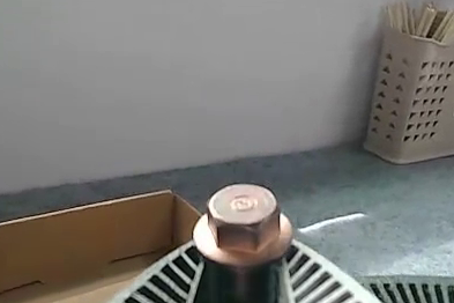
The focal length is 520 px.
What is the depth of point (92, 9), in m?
0.443
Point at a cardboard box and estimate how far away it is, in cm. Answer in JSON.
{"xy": [32, 276], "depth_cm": 35.1}
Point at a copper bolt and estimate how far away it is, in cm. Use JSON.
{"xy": [243, 231], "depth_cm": 11.6}
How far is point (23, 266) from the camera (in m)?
0.345
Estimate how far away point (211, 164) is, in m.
0.581
